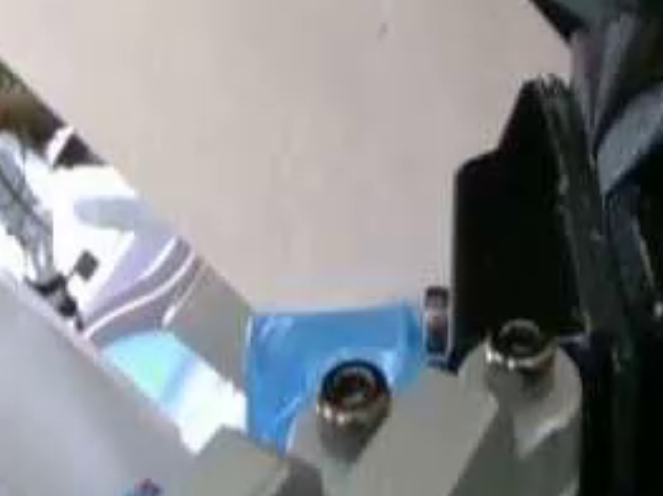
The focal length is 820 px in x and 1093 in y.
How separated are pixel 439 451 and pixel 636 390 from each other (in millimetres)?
33

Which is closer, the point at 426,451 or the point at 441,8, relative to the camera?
the point at 426,451

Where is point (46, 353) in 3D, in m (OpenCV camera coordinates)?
(-0.392, 0.106, 1.262)

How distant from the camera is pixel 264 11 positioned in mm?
519

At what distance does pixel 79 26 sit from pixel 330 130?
19.1 centimetres

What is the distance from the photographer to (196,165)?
63.6 cm

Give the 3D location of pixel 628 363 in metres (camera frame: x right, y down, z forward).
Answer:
(0.035, 0.010, 0.094)

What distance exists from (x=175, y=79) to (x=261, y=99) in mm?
68

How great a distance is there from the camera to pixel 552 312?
3.87 inches

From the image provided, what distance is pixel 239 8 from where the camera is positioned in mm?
528

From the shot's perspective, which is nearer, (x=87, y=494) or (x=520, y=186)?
(x=520, y=186)

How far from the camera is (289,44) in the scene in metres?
0.524

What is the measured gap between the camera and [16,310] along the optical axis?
126.9 centimetres

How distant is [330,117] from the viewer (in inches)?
21.50

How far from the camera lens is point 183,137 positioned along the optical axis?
625 mm

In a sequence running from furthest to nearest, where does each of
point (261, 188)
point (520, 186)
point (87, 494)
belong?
1. point (87, 494)
2. point (261, 188)
3. point (520, 186)

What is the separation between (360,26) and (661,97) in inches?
15.24

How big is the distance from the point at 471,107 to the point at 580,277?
39.3cm

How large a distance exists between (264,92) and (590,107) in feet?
1.481

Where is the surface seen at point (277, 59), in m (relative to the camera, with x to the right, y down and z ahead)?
(-0.033, -0.092, 0.538)

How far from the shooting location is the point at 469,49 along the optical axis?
462 millimetres

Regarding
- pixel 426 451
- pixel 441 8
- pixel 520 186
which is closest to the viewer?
pixel 426 451
